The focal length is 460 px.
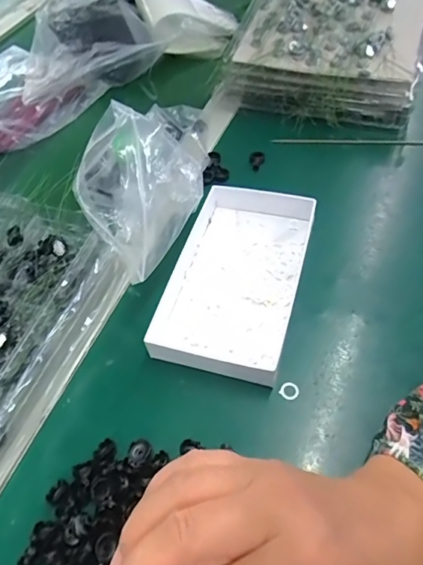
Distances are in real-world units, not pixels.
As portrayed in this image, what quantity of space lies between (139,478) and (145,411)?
0.160 ft

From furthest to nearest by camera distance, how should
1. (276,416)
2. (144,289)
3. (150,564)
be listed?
1. (144,289)
2. (276,416)
3. (150,564)

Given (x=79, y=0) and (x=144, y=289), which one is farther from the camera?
(x=79, y=0)

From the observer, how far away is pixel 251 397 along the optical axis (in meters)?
0.332

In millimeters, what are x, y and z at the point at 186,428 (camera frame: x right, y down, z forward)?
(-17, 101, 319)

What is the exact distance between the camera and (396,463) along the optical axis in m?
0.227

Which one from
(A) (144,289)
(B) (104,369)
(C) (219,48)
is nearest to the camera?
(B) (104,369)

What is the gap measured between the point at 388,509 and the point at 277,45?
49.3 cm

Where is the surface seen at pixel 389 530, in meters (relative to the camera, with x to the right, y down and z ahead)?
(0.071, 0.099, 0.184)

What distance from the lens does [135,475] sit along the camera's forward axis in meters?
0.294

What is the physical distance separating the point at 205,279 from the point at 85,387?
0.131m

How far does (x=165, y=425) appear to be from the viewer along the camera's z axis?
323mm

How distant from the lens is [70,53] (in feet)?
1.941

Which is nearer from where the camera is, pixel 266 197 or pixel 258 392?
pixel 258 392

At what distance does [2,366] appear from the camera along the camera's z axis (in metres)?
0.325

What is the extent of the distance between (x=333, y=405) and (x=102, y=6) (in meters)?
0.549

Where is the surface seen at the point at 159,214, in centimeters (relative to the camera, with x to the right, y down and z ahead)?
(-4.1, -5.4, 36.5)

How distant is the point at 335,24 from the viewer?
1.732 ft

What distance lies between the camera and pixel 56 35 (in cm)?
59.8

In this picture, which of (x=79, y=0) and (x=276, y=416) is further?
(x=79, y=0)

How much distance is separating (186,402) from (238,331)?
0.220ft

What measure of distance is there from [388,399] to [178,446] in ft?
0.497

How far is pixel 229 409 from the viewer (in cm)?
32.7
